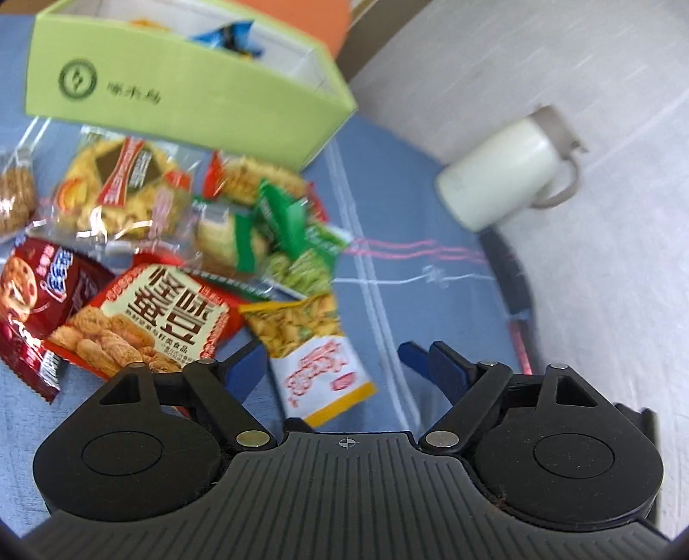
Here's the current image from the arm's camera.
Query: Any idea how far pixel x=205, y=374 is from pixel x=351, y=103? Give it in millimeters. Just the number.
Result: 242
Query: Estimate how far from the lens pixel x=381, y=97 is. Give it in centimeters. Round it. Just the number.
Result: 87
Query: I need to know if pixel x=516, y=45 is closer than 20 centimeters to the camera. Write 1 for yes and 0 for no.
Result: 0
